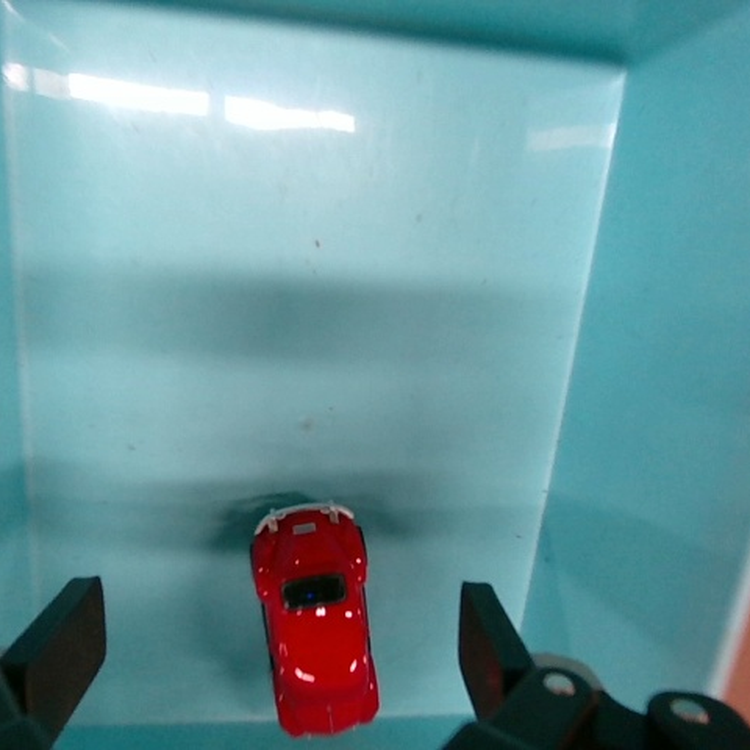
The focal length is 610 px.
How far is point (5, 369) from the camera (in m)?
0.212
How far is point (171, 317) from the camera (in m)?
0.224
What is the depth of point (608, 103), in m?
0.221
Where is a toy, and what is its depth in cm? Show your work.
Position in the image: (308, 547)
Endpoints: (264, 623), (365, 614)
Size in the image = sqrt((365 - 264)^2 + (623 - 614)^2) = 101 px
Actual size ≈ 3.9 cm
Distance from the camera = focal length * actual size / size in the image = 610 * 3.9 / 101 = 23.6 cm
